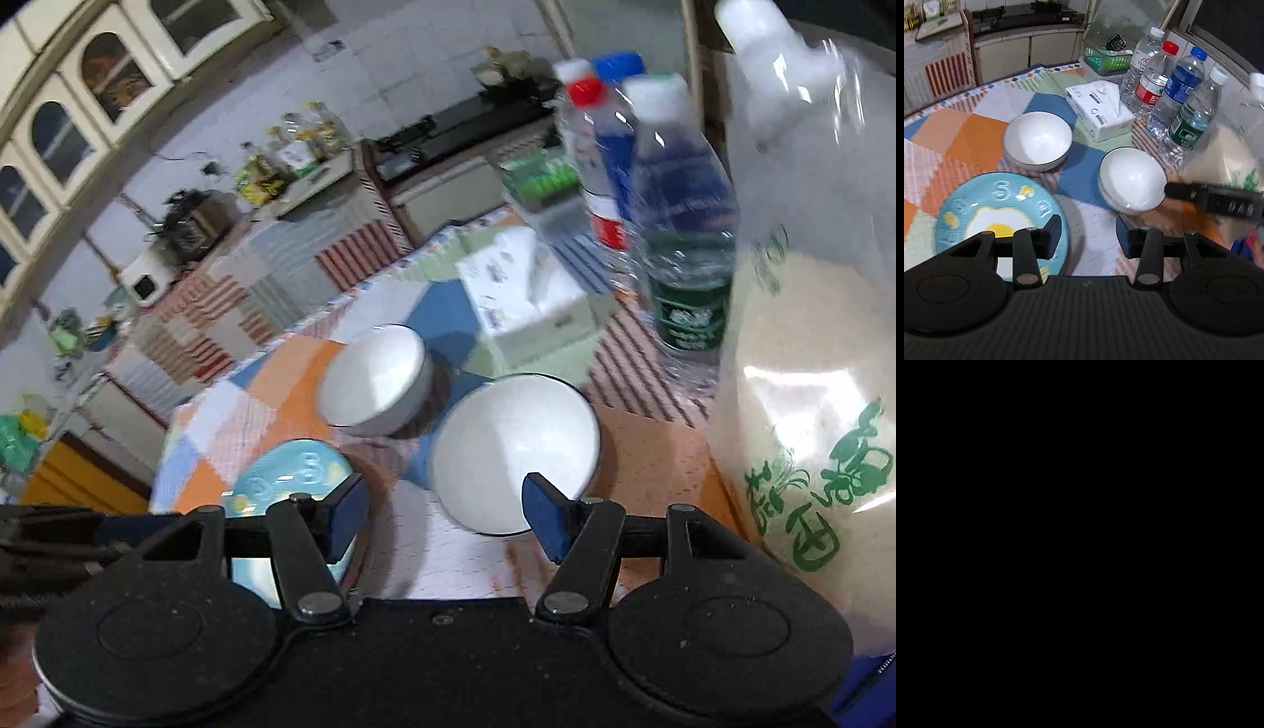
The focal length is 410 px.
### Guess how far the plate at (292,477) is from the lens. Answer in metres. Roughly is fine.
0.39

### Could you tell me how far apart the plate at (292,477) and the spot at (630,487) really are in metres? Roughly is fine.
0.30

### closer to camera: the spot at (301,341) or the spot at (753,371)?
spot at (753,371)

### Report the point-to-point distance between the spot at (517,107) and the spot at (301,341). Answer in metres. Roughly is fine.
1.02

### Tell me how much more distant the spot at (456,213) is than the spot at (441,404). Answer in metres. Roughly is fine.
0.84

### I want the one farther from the camera, the spot at (630,487) or the spot at (517,107).
spot at (517,107)

